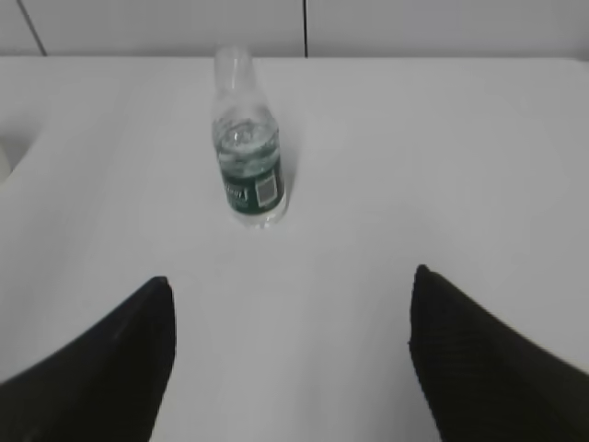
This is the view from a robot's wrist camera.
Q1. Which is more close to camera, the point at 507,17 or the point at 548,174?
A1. the point at 548,174

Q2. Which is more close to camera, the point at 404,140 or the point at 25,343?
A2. the point at 25,343

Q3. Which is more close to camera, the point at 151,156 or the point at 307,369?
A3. the point at 307,369

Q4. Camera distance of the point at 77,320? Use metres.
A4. 0.405 m

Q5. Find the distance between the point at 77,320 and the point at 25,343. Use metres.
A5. 0.045 m

